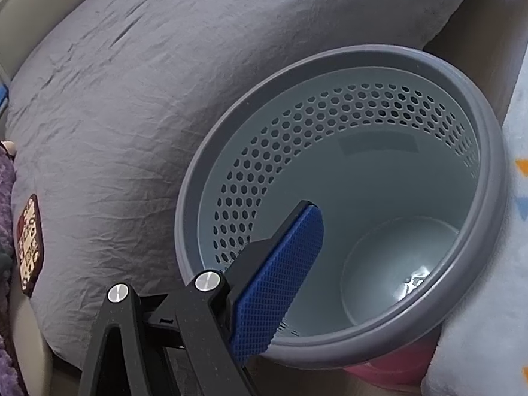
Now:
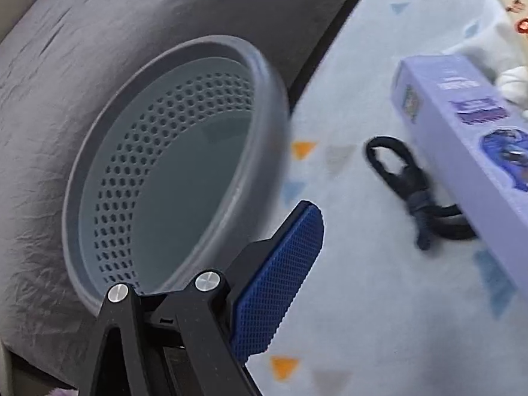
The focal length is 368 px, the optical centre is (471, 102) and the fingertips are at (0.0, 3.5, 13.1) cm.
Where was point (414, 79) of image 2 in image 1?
out of view
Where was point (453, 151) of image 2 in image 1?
out of view
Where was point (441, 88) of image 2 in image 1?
out of view
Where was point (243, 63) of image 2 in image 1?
[433, 76]
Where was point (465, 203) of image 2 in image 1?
out of view
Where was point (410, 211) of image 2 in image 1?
out of view
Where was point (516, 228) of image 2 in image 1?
out of view
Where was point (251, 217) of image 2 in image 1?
[494, 229]
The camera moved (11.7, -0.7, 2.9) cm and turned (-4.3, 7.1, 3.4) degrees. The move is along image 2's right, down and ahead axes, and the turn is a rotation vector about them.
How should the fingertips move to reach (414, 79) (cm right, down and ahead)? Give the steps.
In image 1: out of view, so can't triangulate
Depth ≈ 19.0 cm
Right of the camera = (x - centre x) * depth / focal length = (414 - 471) * 19.0 / 368 = -2.9 cm
Down from the camera = (y - centre y) * depth / focal length = (79 - 102) * 19.0 / 368 = -1.2 cm
From the fingertips = (right, down, depth) - fingertips = (-2.9, -1.2, 19.0) - (0.0, 3.5, 13.1) = (-2.9, -4.7, 5.9) cm
Would the fingertips close on that exact spot? no
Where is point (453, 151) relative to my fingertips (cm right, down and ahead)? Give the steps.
In image 1: out of view, so can't triangulate
Depth ≈ 16.9 cm
Right of the camera = (x - centre x) * depth / focal length = (453 - 471) * 16.9 / 368 = -0.8 cm
Down from the camera = (y - centre y) * depth / focal length = (151 - 102) * 16.9 / 368 = 2.3 cm
From the fingertips = (right, down, depth) - fingertips = (-0.8, 2.3, 16.9) - (0.0, 3.5, 13.1) = (-0.8, -1.2, 3.8) cm
Would the fingertips close on that exact spot? no
